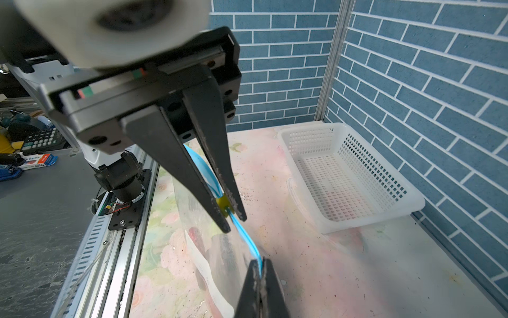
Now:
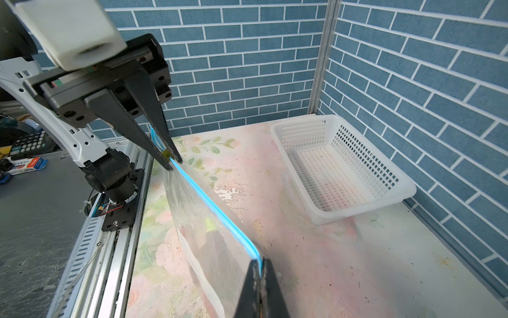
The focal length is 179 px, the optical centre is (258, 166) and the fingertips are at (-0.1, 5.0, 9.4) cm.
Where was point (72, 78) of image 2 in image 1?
[108, 86]
